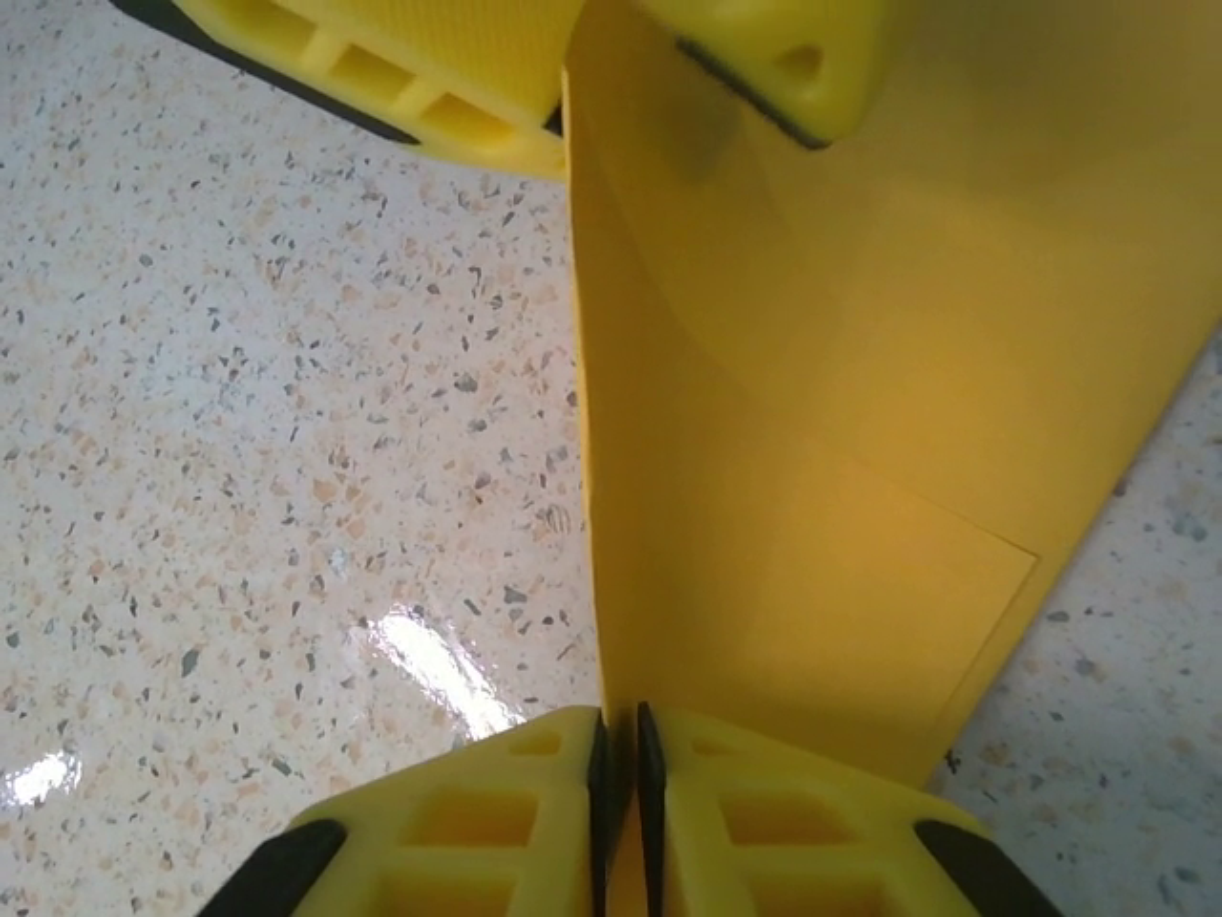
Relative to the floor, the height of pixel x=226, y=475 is 0.000 m.
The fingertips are 0.015 m off the floor.
